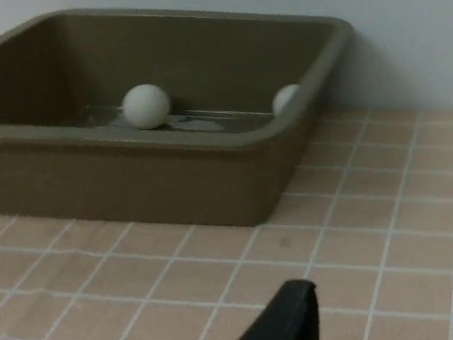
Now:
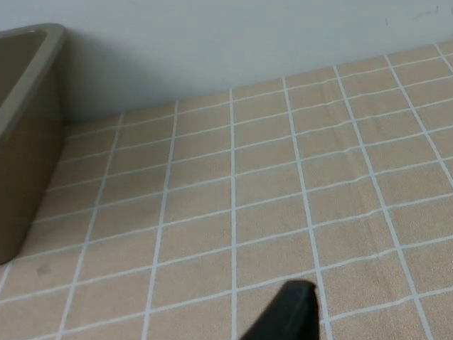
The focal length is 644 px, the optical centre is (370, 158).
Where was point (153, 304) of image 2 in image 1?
[377, 306]
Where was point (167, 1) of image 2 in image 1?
[439, 17]
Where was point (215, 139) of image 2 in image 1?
[451, 158]
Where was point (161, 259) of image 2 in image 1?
[387, 264]
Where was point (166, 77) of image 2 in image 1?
[416, 85]
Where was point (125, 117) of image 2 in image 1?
[371, 113]
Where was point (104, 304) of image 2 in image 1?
[333, 292]
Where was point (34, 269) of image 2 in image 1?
[278, 239]
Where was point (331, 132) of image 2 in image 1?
out of view
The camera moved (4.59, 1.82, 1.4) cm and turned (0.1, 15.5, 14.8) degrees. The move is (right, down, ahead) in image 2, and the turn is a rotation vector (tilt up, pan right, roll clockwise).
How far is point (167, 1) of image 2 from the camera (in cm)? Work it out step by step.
Same point in image 1: (439, 17)
Lens distortion: small
Corrected for the turn = (439, 17) rotated by (-0.1, -15.5, -14.8) degrees = (226, 26)
Parallax in x = 226 - 167 = 59 px
Pixels from centre = 226 - 370 = -144 px
Depth = (focal length × move right - pixels from centre × move ahead) / parallax = (644 × 4.59 - (-144) × 1.4) / 59 = (2955.96 - (-201.6)) / 59 = 3157.56 / 59 = 53.5 cm
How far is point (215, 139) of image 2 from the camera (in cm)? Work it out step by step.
Same point in image 1: (451, 158)
Lens distortion: small
Corrected for the turn = (451, 158) rotated by (-0.1, -15.5, -14.8) degrees = (275, 161)
Parallax in x = 275 - 215 = 60 px
Pixels from centre = 275 - 370 = -95 px
Depth = (focal length × move right - pixels from centre × move ahead) / parallax = (644 × 4.59 - (-95) × 1.4) / 60 = (2955.96 - (-133)) / 60 = 3088.96 / 60 = 51.5 cm
